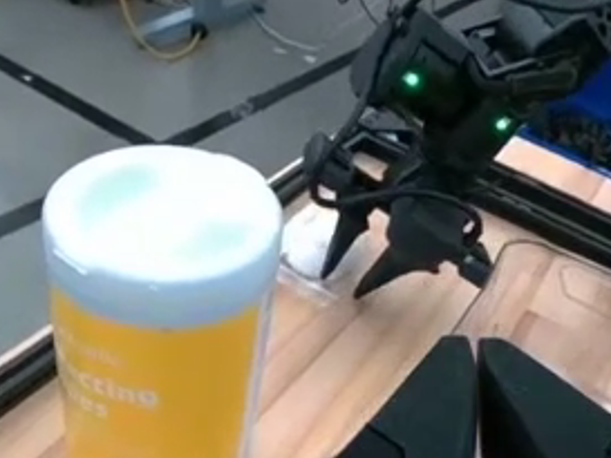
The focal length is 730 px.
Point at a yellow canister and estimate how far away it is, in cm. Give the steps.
Position in the image: (164, 211)
Endpoints: (54, 327), (267, 327)
Size in pixels = 267 - 54 = 213 px
Actual size ≈ 9.5 cm
Depth = focal length · actual size / size in pixels = 730 · 9.5 / 213 = 32.6 cm
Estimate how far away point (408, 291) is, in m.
0.648
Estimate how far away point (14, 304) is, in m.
1.617
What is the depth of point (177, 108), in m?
2.424
